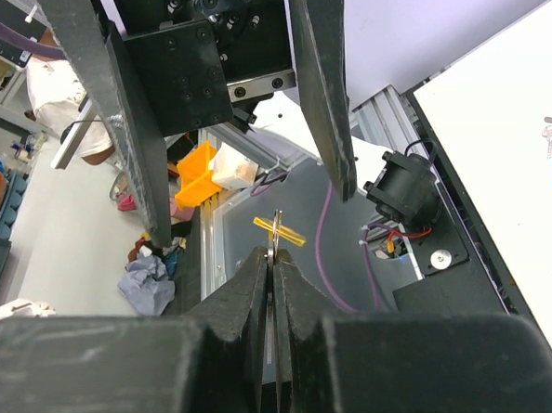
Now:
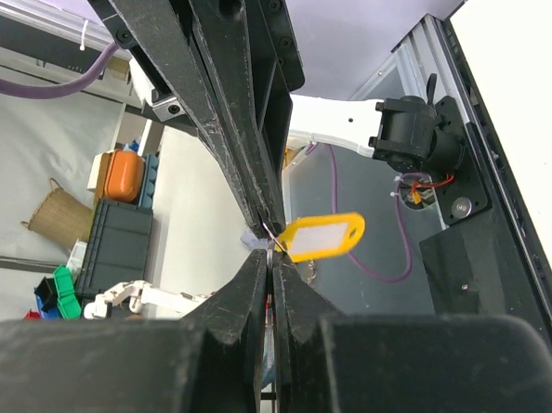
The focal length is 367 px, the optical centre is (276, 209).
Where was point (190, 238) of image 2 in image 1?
[55, 279]
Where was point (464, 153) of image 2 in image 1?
[441, 209]
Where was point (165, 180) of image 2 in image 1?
[32, 208]
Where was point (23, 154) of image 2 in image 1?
out of view
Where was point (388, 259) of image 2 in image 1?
[355, 308]
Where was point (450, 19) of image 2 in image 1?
[412, 94]
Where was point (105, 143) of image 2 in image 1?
out of view
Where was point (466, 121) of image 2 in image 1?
[436, 180]
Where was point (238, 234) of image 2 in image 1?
[115, 280]
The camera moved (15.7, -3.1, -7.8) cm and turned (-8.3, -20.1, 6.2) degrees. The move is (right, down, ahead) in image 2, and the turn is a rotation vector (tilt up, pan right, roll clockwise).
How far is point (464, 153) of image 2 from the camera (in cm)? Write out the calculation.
In image 1: (441, 209)
Lens distortion: small
Corrected for the turn = (441, 209) rotated by (8.3, 20.1, -6.2) degrees = (634, 116)
Parallax in x = 634 - 464 = 170 px
Pixels from centre = 634 - 276 = 358 px
Depth = (focal length * move right - pixels from centre * move ahead) / parallax = (367 * 15.7 - 358 * (-7.8)) / 170 = (5761.9 - (-2792.4)) / 170 = 8554.3 / 170 = 50.3 cm
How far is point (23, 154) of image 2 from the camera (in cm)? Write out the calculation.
In image 1: out of view, so can't triangulate
Depth by eye: about 253.3 cm
